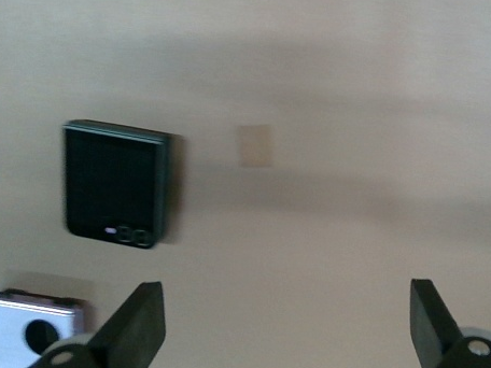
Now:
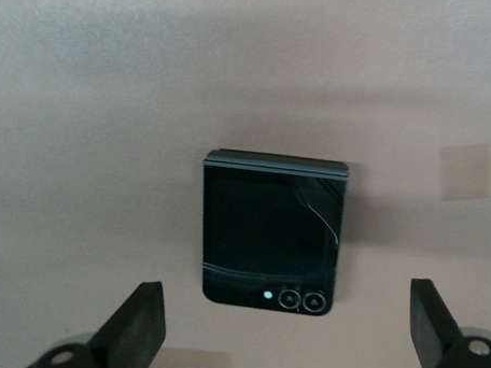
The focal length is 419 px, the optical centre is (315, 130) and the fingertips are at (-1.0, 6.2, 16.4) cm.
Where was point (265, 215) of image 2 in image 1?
[106, 168]
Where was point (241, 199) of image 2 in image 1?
[90, 155]
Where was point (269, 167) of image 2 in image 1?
[109, 132]
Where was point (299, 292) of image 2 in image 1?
[131, 228]
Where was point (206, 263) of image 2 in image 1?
[68, 203]
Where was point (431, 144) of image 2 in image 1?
[230, 123]
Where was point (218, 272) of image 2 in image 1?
[75, 211]
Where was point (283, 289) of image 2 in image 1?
[119, 226]
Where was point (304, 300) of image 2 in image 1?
[134, 236]
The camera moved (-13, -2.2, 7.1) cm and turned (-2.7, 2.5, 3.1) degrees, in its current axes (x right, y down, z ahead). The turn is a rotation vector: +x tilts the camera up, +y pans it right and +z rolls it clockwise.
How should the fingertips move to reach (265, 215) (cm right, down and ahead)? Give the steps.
Same point in image 1: (106, 168)
Lens distortion: small
Without the rotation = (106, 168) rotated by (2.7, -2.5, -3.1) degrees = (85, 161)
Shift in x = 85 - 265 = -180 px
Pixels from centre = 85 - 315 = -230 px
Depth = (focal length · move right - pixels from centre · move ahead) / shift = (419 · (-13) - (-230) · 7.1) / (-180) = (-5447 - (-1633)) / (-180) = -3814 / (-180) = 21.2 cm
Right of the camera = (x - centre x) · depth / focal length = (265 - 315) · 21.2 / 419 = -2.5 cm
Down from the camera = (y - centre y) · depth / focal length = (215 - 130) · 21.2 / 419 = 4.3 cm
From the fingertips = (right, down, depth) - fingertips = (-2.5, 4.3, 21.2) - (-1.0, 6.2, 16.4) = (-1.5, -1.9, 4.8) cm
Between the fingers? no
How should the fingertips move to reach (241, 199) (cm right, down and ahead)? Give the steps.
Same point in image 1: (90, 155)
Lens distortion: small
Without the rotation = (90, 155) rotated by (2.7, -2.5, -3.1) degrees = (68, 149)
Shift in x = 68 - 241 = -173 px
Pixels from centre = 68 - 315 = -247 px
Depth = (focal length · move right - pixels from centre · move ahead) / shift = (419 · (-13) - (-247) · 7.1) / (-173) = (-5447 - (-1753.7)) / (-173) = -3693.3 / (-173) = 21.3 cm
Right of the camera = (x - centre x) · depth / focal length = (241 - 315) · 21.3 / 419 = -3.8 cm
Down from the camera = (y - centre y) · depth / focal length = (199 - 130) · 21.3 / 419 = 3.5 cm
From the fingertips = (right, down, depth) - fingertips = (-3.8, 3.5, 21.3) - (-1.0, 6.2, 16.4) = (-2.8, -2.7, 4.9) cm
Between the fingers? no
